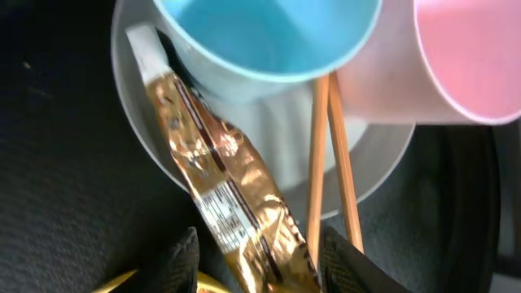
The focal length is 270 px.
Prompt: After a left-right flip of the image, is the pink cup located at x=468, y=57 to the right or left of the shiny gold-brown wrapper located at x=220, y=171?
Response: left

Prompt: To make the chopsticks located at x=317, y=163's bounding box enclose the pink cup located at x=468, y=57 as well, do you extend it on the left or right side?
Response: right

